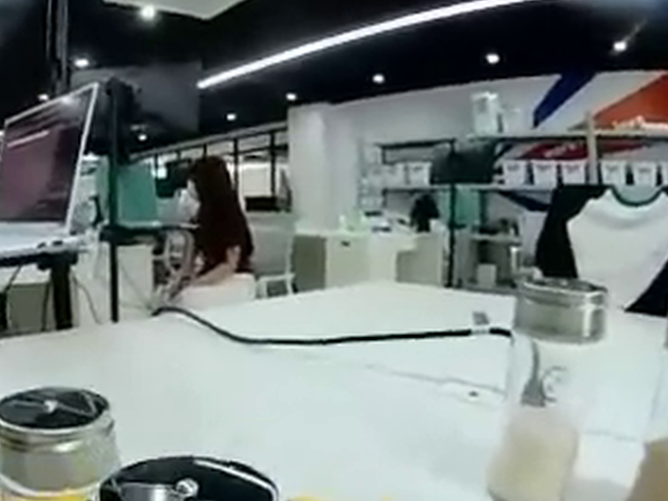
farther from viewpoint the point at [61, 17] vs the point at [144, 177]: The point at [144, 177]
the point at [460, 198] or the point at [395, 68] farther away: The point at [395, 68]
camera-to-point at [170, 105] distance: 1.93 metres
closest to lens, the point at [126, 249] or the point at [314, 119]: The point at [126, 249]
